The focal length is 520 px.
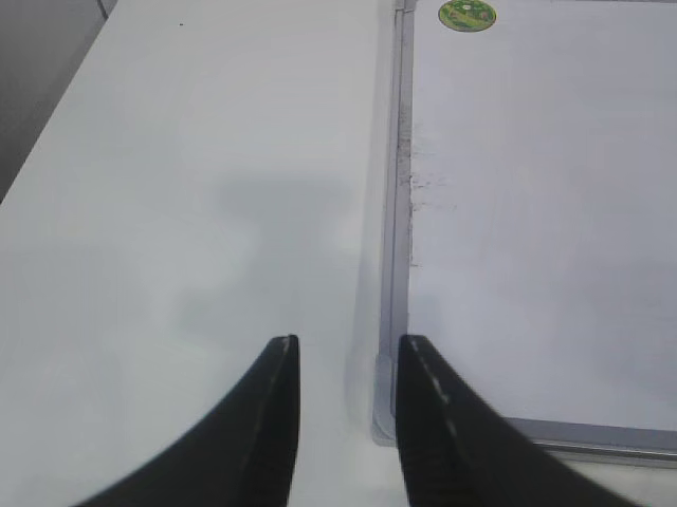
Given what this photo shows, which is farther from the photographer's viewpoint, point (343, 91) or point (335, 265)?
point (343, 91)

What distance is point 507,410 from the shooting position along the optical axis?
301 mm

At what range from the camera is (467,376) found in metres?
0.313

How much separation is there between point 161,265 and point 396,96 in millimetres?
243

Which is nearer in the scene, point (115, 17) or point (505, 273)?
point (505, 273)

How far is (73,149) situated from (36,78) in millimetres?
162

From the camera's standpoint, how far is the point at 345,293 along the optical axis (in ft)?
1.153

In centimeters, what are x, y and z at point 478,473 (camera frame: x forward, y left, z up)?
(6.8, -1.8, -3.1)

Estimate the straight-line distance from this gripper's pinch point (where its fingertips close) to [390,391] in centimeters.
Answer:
19.7

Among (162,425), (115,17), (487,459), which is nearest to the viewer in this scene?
(487,459)

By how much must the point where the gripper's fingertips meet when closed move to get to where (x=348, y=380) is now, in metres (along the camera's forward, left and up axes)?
(0.198, -0.003, -0.052)

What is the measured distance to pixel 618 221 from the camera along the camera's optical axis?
372 mm

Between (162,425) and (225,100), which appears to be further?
(225,100)

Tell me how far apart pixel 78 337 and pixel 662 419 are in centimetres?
35.5

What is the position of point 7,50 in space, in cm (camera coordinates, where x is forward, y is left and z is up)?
(51.0, 32.1, 18.2)

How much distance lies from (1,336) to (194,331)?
12.5cm

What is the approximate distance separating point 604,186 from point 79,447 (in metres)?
0.390

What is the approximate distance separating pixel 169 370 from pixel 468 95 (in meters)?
0.323

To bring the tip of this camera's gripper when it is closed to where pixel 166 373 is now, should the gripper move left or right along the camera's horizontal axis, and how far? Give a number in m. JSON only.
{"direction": "left", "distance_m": 0.109}

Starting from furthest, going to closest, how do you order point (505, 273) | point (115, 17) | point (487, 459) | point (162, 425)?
point (115, 17) → point (505, 273) → point (162, 425) → point (487, 459)

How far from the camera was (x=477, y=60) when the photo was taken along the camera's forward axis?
0.476 meters

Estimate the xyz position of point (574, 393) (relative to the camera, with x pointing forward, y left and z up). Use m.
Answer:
(0.306, -0.138, -0.091)

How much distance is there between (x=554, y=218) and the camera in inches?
14.76

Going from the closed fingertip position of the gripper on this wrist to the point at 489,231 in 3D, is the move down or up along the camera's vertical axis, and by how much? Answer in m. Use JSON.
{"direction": "up", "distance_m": 0.039}

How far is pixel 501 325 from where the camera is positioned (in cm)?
33.0

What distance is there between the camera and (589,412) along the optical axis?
0.982 feet

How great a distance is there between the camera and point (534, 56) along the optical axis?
0.476m
